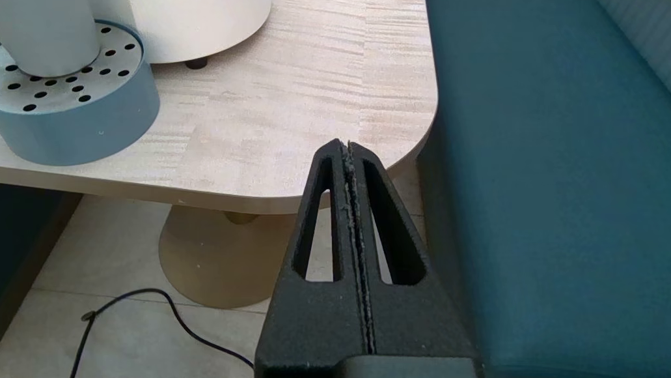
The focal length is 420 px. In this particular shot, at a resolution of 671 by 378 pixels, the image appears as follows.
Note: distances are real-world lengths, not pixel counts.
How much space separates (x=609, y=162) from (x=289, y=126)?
2.273ft

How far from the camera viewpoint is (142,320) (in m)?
0.940

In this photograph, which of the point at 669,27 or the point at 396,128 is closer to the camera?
the point at 396,128

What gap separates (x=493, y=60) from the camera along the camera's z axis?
0.960 metres

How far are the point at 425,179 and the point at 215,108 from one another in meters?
0.699

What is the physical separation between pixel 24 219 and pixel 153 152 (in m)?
0.802

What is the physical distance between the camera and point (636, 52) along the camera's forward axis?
3.471 feet

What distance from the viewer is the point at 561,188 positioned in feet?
2.414

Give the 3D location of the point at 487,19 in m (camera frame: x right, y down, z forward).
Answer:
(0.382, -0.427, 1.072)

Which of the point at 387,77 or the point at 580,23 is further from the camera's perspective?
the point at 580,23

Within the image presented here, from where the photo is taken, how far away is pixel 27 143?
27.5 cm

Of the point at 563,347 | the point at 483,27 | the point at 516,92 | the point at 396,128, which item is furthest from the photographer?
the point at 483,27

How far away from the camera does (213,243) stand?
1.064 m

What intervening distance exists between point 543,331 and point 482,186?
9.65 inches

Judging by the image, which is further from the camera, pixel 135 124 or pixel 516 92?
pixel 516 92

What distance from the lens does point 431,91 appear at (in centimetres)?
38.5

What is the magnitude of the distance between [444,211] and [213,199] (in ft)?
1.897

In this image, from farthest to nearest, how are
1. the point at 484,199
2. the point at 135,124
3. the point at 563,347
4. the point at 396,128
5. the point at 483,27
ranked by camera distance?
the point at 483,27 → the point at 484,199 → the point at 563,347 → the point at 396,128 → the point at 135,124

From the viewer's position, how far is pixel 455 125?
2.706 feet

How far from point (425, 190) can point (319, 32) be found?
58.9 centimetres

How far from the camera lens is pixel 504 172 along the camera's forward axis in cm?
75.0

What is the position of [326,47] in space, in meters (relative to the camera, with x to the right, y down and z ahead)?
(-0.010, -0.140, 0.415)

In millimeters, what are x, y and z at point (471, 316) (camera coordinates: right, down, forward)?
(200, 188, 643)
